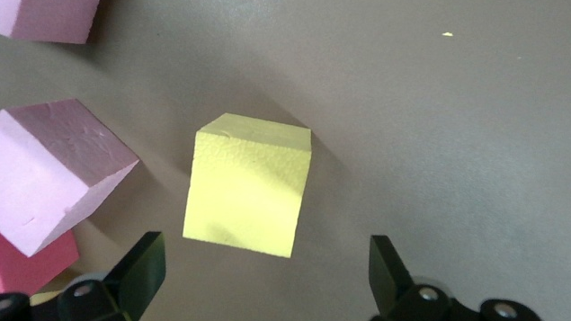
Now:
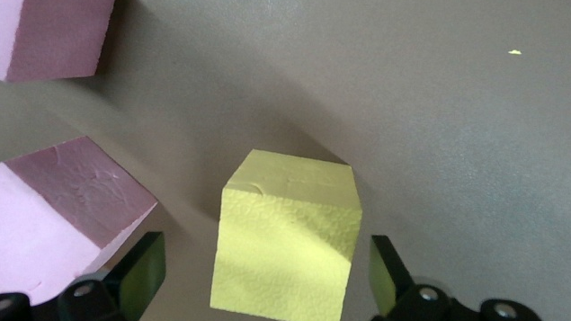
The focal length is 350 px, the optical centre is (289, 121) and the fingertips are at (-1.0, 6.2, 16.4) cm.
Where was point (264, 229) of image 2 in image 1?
[230, 167]
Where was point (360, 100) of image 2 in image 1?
[319, 71]
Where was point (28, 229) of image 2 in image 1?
[25, 169]
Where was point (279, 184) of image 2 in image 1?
[245, 133]
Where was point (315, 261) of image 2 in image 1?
[272, 195]
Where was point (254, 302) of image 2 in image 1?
[220, 232]
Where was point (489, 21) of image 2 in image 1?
[427, 7]
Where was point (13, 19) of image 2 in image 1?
out of view
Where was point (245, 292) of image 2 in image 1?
[212, 223]
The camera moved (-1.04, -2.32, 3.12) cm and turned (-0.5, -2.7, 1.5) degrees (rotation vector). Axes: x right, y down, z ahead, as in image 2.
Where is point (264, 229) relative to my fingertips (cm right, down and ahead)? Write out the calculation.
Match in image 1: (230, 167)
Lens distortion: small
With the camera's turn undone = (230, 167) rotated by (0.5, 2.7, -1.5) degrees = (248, 165)
Disparity in y = 165 − 229 = -64 px
Pixels from centre = 165 − 121 = 44 px
Depth = (focal length × move down − pixels from centre × move ahead) ÷ disparity = (350 × (-2.32) − 44 × 3.12) ÷ (-64) = (-812 − 137.28) ÷ (-64) = -949.28 ÷ (-64) = 14.8 cm
Right of the camera = (x − centre x) × depth ÷ focal length = (264 − 289) × 14.8 ÷ 350 = -1.1 cm
Down from the camera = (y − centre y) × depth ÷ focal length = (229 − 121) × 14.8 ÷ 350 = 4.6 cm
Offset = (right, down, depth) − fingertips = (-1.1, 4.6, 14.8) − (-1.0, 6.2, 16.4) = (-0.1, -1.6, -1.6) cm
Between the fingers? maybe
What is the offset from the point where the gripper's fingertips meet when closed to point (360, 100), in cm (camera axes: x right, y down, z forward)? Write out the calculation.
Match in image 1: (319, 71)
Lens distortion: small
With the camera's turn undone = (319, 71) rotated by (0.5, 2.7, -1.5) degrees = (334, 67)
Disparity in y = 67 − 100 = -33 px
Pixels from centre = 67 − 121 = -54 px
Depth = (focal length × move down − pixels from centre × move ahead) ÷ disparity = (350 × (-2.32) − (-54) × 3.12) ÷ (-33) = (-812 − (-168.48)) ÷ (-33) = -643.52 ÷ (-33) = 19.5 cm
Right of the camera = (x − centre x) × depth ÷ focal length = (360 − 289) × 19.5 ÷ 350 = 4.0 cm
Down from the camera = (y − centre y) × depth ÷ focal length = (100 − 121) × 19.5 ÷ 350 = -1.2 cm
Offset = (right, down, depth) − fingertips = (4.0, -1.2, 19.5) − (-1.0, 6.2, 16.4) = (5.0, -7.4, 3.1) cm
Between the fingers? no
